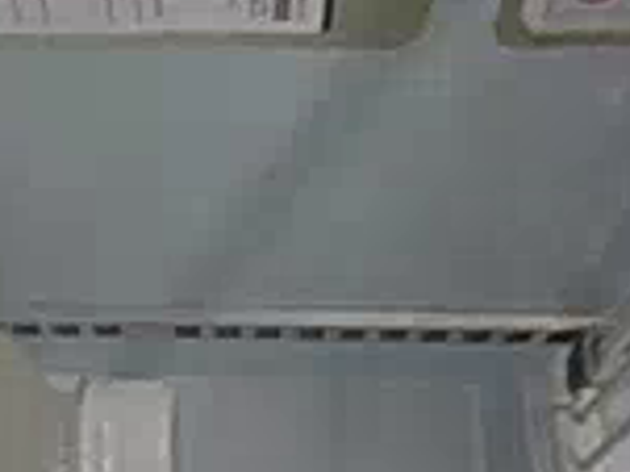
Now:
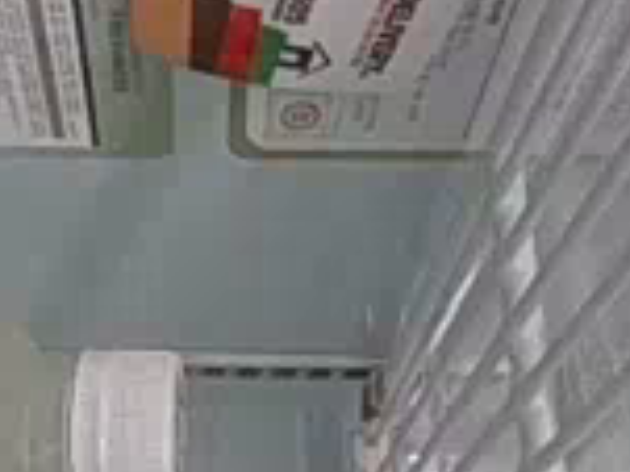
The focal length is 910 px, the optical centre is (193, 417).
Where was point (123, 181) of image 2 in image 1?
[348, 80]
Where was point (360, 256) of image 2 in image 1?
[611, 184]
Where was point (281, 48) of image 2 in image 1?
out of view
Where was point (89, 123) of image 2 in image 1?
out of view
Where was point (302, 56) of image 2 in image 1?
out of view
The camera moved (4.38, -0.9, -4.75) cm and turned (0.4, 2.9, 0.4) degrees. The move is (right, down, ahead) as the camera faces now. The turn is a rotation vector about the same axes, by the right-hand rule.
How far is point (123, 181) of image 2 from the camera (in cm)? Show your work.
Same point in image 1: (348, 80)
Lens distortion: small
Without the rotation = (348, 80) rotated by (-0.4, -2.9, -0.4) degrees = (298, 89)
Parallax in x = 298 − 123 = 175 px
Pixels from centre = 298 − 193 = 105 px
Depth = (focal length × move right − pixels from centre × move ahead) / parallax = (910 × 4.38 − 105 × (-4.75)) / 175 = (3985.8 − (-498.75)) / 175 = 4484.55 / 175 = 25.6 cm
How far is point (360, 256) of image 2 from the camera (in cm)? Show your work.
Same point in image 1: (611, 184)
Lens distortion: small
Without the rotation = (611, 184) rotated by (-0.4, -2.9, -0.4) degrees = (554, 193)
Parallax in x = 554 − 360 = 194 px
Pixels from centre = 554 − 193 = 361 px
Depth = (focal length × move right − pixels from centre × move ahead) / parallax = (910 × 4.38 − 361 × (-4.75)) / 194 = (3985.8 − (-1714.75)) / 194 = 5700.55 / 194 = 29.4 cm
